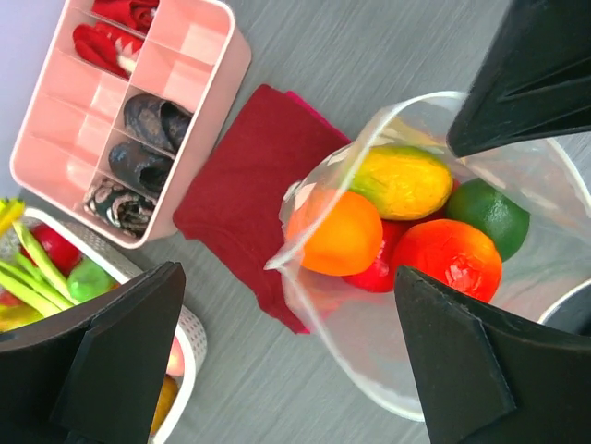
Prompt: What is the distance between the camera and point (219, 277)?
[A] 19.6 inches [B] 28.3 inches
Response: [A] 19.6 inches

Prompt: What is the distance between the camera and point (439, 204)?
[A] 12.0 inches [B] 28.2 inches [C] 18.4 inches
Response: [A] 12.0 inches

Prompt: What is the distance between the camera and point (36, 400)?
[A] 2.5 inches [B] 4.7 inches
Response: [A] 2.5 inches

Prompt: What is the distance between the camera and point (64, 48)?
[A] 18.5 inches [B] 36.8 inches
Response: [A] 18.5 inches

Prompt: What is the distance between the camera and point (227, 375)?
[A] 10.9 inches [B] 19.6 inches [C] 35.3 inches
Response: [B] 19.6 inches

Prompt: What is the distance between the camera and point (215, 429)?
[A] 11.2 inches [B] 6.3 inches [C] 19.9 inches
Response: [C] 19.9 inches

